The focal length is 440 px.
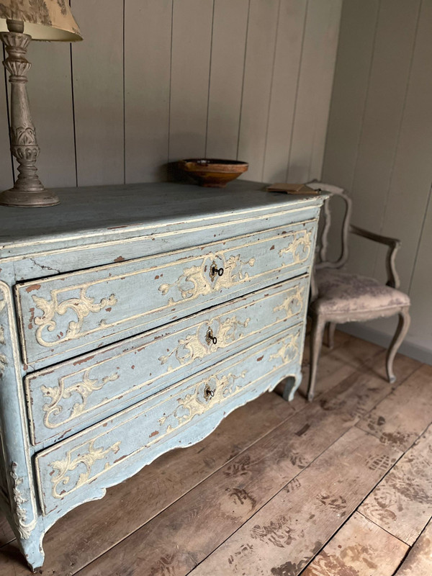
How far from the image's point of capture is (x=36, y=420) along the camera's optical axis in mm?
1107

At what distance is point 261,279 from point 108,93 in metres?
0.91

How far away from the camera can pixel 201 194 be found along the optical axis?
64.1 inches

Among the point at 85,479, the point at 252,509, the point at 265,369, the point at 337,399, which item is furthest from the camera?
the point at 337,399

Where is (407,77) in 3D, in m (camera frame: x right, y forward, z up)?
(1.02, 2.36, 1.12)

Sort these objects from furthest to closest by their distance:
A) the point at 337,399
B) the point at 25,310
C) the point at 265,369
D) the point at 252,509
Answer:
the point at 337,399
the point at 265,369
the point at 252,509
the point at 25,310

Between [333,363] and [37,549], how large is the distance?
69.7 inches

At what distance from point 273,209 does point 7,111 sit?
3.08ft

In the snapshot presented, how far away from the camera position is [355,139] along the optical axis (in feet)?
8.63

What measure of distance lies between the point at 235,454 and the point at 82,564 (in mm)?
684

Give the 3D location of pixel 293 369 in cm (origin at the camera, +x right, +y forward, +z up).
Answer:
(36, 203, -37)

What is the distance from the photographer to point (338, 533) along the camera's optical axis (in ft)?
4.76

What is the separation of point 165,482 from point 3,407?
77cm

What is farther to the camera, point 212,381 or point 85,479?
point 212,381

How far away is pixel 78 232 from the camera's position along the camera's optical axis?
3.34ft

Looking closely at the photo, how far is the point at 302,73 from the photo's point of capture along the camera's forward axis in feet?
7.91

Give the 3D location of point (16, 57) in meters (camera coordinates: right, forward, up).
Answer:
(-0.51, 1.14, 0.59)

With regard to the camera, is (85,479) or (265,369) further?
(265,369)

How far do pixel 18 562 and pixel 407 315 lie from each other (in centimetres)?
194

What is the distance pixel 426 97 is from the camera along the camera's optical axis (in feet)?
7.59

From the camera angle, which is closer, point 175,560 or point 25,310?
point 25,310

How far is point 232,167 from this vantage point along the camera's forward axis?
1.71 meters

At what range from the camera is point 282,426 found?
196 cm
